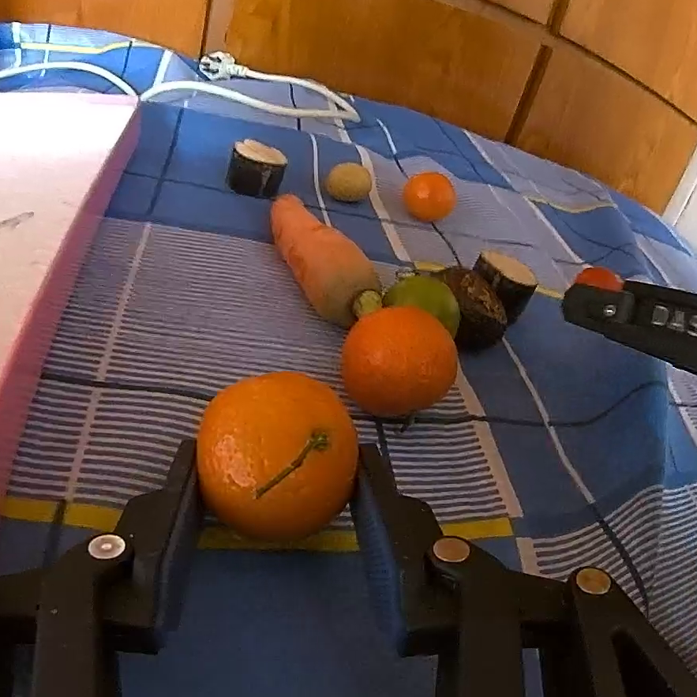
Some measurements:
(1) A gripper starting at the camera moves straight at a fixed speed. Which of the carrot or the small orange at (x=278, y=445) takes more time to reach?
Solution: the carrot
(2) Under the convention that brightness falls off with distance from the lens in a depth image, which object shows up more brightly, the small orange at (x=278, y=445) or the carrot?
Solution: the small orange
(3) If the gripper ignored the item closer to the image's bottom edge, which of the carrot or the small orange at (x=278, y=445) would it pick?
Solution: the carrot
